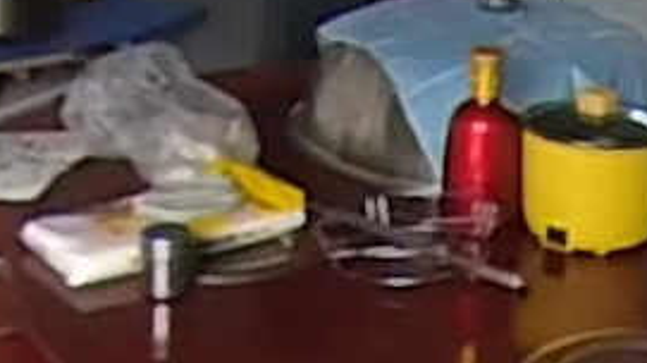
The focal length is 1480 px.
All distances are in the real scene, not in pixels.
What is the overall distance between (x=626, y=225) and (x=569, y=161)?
0.090 meters

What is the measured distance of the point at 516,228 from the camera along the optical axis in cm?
157.0

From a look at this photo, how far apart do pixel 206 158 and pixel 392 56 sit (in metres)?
0.243

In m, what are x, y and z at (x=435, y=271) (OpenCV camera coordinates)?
(0.113, 0.090, 1.489)

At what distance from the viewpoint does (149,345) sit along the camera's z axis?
4.654 ft

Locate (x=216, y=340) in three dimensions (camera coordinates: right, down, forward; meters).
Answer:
(-0.103, 0.154, 1.462)

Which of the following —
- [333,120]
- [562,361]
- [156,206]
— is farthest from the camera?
[333,120]

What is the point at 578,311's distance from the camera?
60.91 inches

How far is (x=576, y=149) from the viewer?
1512 millimetres

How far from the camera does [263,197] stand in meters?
1.534

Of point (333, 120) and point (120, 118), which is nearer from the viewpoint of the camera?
point (120, 118)

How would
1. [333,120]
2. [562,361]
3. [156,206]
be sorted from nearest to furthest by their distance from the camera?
[562,361] < [156,206] < [333,120]

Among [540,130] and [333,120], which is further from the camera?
[333,120]

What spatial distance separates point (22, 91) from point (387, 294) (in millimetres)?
1251

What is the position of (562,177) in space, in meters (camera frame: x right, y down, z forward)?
(0.247, -0.003, 1.522)

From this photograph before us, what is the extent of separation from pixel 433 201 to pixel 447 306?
12.3 cm

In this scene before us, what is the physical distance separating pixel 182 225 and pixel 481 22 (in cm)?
51.9

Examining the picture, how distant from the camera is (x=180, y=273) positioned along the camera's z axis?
4.666 feet

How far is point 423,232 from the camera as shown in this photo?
156.7 cm

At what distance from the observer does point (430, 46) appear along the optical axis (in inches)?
67.21

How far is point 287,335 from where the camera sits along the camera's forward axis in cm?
151.7

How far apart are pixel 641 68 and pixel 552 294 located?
0.318m

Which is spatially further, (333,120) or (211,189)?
(333,120)
